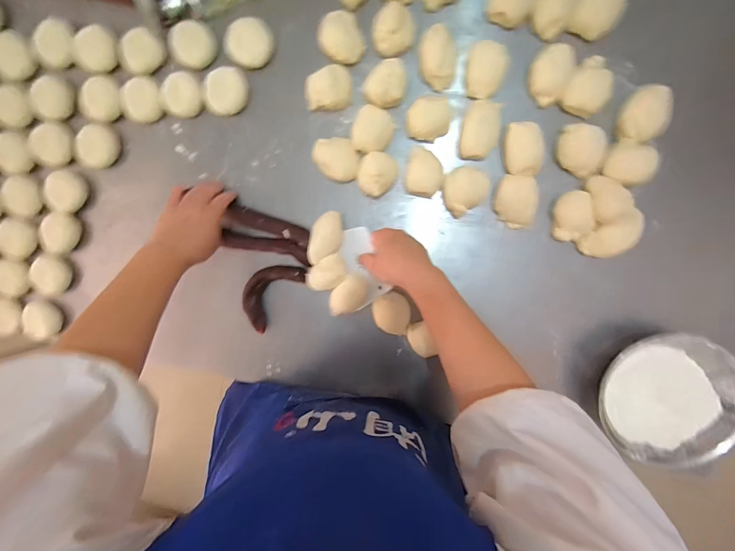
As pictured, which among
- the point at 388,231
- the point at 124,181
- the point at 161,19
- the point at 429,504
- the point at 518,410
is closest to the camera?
the point at 429,504

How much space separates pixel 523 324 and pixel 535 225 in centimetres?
15.9

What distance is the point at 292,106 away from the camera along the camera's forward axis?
0.516 meters

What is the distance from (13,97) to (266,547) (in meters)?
0.817

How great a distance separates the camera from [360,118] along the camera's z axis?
487 mm

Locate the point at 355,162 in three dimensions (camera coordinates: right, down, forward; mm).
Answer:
(-19, -173, 497)

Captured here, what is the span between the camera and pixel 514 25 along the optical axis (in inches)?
18.40

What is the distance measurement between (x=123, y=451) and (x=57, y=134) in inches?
22.93

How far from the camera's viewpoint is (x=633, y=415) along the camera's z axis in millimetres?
483

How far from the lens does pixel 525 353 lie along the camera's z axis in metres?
0.521

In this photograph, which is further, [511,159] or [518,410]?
[511,159]

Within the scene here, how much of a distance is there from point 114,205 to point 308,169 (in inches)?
14.25

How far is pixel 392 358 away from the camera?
0.578 m

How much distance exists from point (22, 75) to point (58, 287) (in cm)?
36.4

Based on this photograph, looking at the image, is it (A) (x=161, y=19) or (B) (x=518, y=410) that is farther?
(A) (x=161, y=19)

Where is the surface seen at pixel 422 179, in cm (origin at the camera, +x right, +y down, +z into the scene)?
(8.4, -14.6, 49.4)

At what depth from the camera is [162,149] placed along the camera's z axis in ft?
1.768

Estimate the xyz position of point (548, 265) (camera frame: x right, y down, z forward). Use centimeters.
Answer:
(28.3, -1.6, 50.9)

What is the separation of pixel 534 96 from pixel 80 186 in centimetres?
75.2

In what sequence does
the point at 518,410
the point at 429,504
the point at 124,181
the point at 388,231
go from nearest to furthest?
the point at 429,504
the point at 518,410
the point at 388,231
the point at 124,181

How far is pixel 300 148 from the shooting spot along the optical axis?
0.527m

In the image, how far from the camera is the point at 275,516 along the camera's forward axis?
204 millimetres

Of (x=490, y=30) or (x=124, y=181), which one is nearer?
(x=490, y=30)
